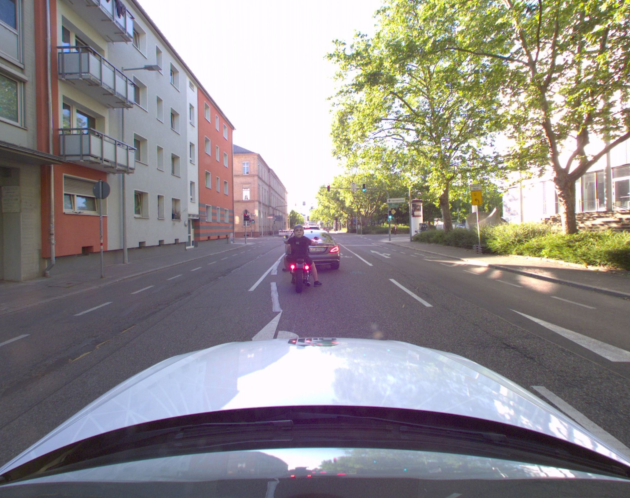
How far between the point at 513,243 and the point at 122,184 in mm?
17506

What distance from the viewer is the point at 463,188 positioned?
21782 mm

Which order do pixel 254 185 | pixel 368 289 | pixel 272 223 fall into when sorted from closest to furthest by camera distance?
1. pixel 368 289
2. pixel 254 185
3. pixel 272 223

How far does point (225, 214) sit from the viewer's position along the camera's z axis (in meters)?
29.5

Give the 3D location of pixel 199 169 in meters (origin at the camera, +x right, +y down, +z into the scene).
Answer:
(-8.78, -5.99, 21.82)

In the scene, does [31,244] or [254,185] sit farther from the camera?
[254,185]

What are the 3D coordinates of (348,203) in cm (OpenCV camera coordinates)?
(659, -903, 5886)

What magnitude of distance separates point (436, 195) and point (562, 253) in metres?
11.1

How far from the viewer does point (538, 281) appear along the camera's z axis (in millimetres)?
8370

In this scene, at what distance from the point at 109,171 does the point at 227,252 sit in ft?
32.3

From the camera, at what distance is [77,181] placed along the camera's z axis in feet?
35.3

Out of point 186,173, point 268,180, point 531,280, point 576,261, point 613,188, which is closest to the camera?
point 531,280

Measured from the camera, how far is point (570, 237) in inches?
426

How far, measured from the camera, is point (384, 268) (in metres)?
11.0

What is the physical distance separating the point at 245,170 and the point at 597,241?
147ft

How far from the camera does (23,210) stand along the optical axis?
28.3 feet

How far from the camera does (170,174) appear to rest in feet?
56.7

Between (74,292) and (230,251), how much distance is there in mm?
13040

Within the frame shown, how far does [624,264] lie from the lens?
8.69 m

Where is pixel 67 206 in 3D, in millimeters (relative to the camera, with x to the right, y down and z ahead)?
(-9053, -1528, 10517)

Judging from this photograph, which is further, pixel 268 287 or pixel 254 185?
pixel 254 185

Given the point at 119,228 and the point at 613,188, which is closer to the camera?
the point at 119,228

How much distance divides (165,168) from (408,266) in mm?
14400
